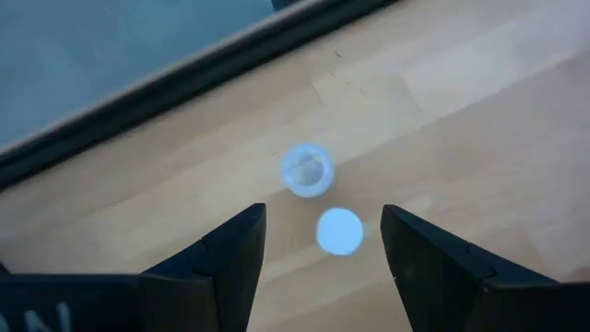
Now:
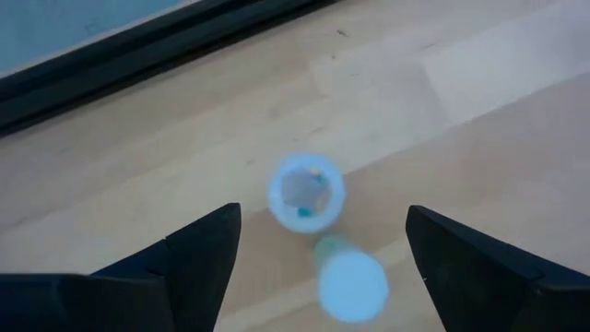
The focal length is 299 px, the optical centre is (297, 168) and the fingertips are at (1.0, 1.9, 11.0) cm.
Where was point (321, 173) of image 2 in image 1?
[316, 157]
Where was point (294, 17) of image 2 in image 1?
[300, 46]
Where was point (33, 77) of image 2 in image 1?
[119, 103]
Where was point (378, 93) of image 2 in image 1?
[366, 101]
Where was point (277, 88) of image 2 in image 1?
[289, 101]
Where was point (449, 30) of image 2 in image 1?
[424, 48]
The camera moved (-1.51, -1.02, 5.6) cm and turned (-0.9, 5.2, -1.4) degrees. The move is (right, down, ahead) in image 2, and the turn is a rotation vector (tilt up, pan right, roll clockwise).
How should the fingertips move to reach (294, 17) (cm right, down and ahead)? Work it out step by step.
Match in image 1: (300, 46)
Lens distortion: small
With the camera's turn undone = (300, 46) rotated by (0.9, -5.2, 1.4) degrees = (276, 40)
Disparity in y = 40 - 17 = 23 px
Pixels from centre = 40 - 168 = -128 px
Depth = (focal length · move down - pixels from centre · move ahead) / disparity = (299 · (-1.02) - (-128) · 5.6) / 23 = (-304.98 - (-716.8)) / 23 = 411.82 / 23 = 17.9 cm
Right of the camera = (x - centre x) · depth / focal length = (294 - 297) · 17.9 / 299 = -0.2 cm
Down from the camera = (y - centre y) · depth / focal length = (17 - 168) · 17.9 / 299 = -9.0 cm
From the fingertips = (right, down, depth) - fingertips = (-0.2, -9.0, 17.9) - (1.0, 1.9, 11.0) = (-1.2, -10.9, 6.9) cm
Would closing now pinch that exact spot? no
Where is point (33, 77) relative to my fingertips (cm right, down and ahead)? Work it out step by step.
Match in image 1: (119, 103)
Lens distortion: small
With the camera's turn undone = (119, 103) rotated by (0.9, -5.2, 1.4) degrees = (81, 89)
Disparity in x = 81 - 33 = 48 px
Pixels from centre = 81 - 297 = -216 px
Depth = (focal length · move right - pixels from centre · move ahead) / disparity = (299 · (-1.51) - (-216) · 5.6) / 48 = (-451.49 - (-1209.6)) / 48 = 758.11 / 48 = 15.8 cm
Right of the camera ≈ -14.1 cm
Down from the camera ≈ -4.9 cm
From the fingertips = (right, down, depth) - fingertips = (-14.1, -4.9, 15.8) - (1.0, 1.9, 11.0) = (-15.1, -6.8, 4.8) cm
Would closing now pinch that exact spot? no
